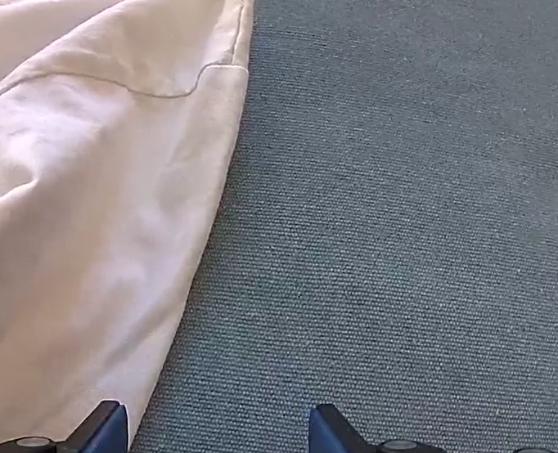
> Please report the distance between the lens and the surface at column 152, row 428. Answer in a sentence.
The surface at column 152, row 428 sits 18.3 centimeters from the camera.
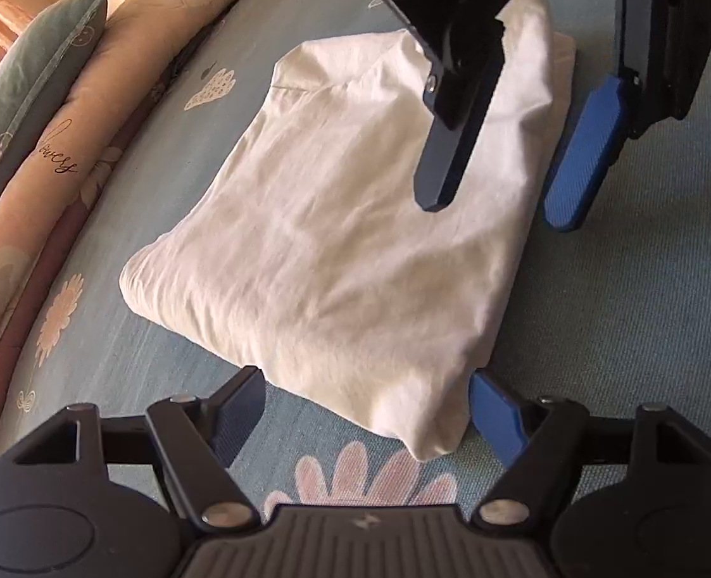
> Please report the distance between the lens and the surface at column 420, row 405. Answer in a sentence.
The surface at column 420, row 405 sits 16.5 centimeters from the camera.
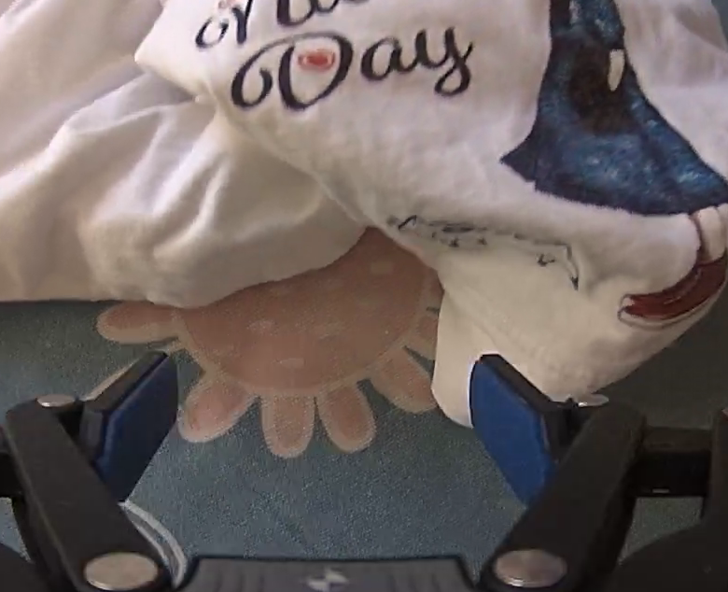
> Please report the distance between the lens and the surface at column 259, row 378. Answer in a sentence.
The surface at column 259, row 378 sits 32.4 centimeters from the camera.
